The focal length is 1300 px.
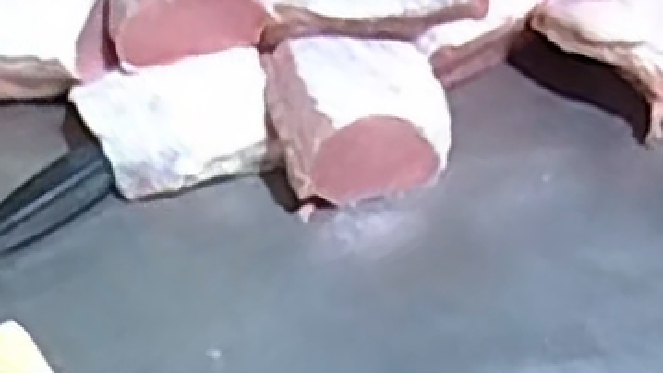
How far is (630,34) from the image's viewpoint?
926mm

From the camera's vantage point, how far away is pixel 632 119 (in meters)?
0.95

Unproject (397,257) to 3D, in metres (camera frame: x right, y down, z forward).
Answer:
(0.043, 0.047, 0.874)

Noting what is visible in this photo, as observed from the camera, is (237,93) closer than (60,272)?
No

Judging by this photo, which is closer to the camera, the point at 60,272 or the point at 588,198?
the point at 60,272

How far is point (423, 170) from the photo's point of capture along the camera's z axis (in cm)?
90.0

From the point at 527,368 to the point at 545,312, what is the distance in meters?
0.05

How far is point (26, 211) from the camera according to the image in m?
0.86

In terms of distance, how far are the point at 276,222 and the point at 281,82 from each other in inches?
3.81

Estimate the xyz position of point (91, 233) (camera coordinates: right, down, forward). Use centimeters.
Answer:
(-16.0, 3.2, 86.0)

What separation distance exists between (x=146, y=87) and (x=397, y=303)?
0.778 feet

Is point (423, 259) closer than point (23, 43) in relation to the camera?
Yes

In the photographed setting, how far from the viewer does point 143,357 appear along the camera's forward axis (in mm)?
793

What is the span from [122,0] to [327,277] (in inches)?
10.03

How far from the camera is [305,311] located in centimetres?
84.0

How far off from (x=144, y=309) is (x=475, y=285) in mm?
213

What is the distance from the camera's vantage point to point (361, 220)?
0.90m

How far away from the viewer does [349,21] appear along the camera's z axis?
0.94 metres

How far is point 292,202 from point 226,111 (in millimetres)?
83

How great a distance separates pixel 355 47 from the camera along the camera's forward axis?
0.93 metres

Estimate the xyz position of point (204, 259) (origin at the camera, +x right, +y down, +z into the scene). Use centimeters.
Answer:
(-8.6, 5.0, 88.2)
